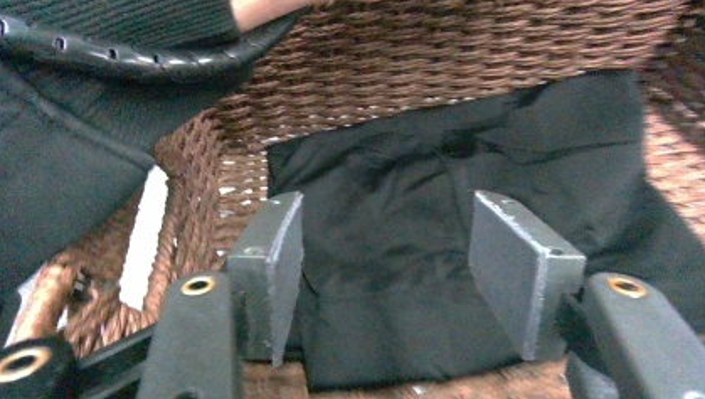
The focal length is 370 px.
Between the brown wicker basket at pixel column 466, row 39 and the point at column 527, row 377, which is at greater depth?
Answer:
The brown wicker basket at pixel column 466, row 39
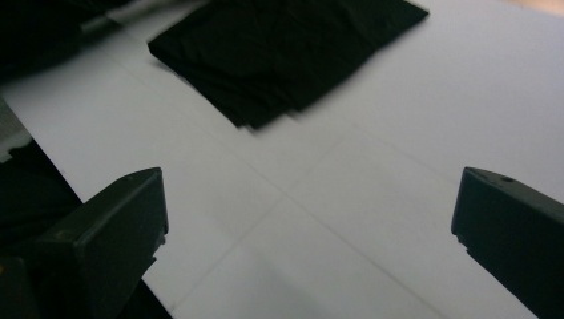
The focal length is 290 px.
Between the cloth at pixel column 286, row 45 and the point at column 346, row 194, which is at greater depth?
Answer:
The cloth at pixel column 286, row 45
